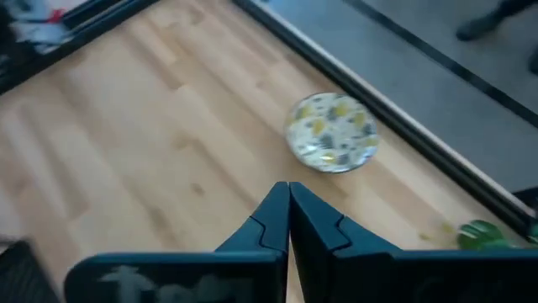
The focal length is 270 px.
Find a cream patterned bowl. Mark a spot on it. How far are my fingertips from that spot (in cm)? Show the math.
Where the fingertips would meet: at (293, 197), depth: about 10.9 cm
Cream patterned bowl: at (331, 133), depth: about 41.4 cm
Forward = object depth - fingertip depth = 41.4 - 10.9 = 30.5 cm
Right of the fingertips: about 8.7 cm
Down from the fingertips: about -4.5 cm
Straight-line distance = sqrt(forward^2 + right^2 + down^2) = sqrt(30.5^2 + 8.7^2 + (-4.5)^2) = 32.0 cm
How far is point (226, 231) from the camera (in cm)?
37.2
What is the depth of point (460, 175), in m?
0.379
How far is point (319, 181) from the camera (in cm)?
39.6
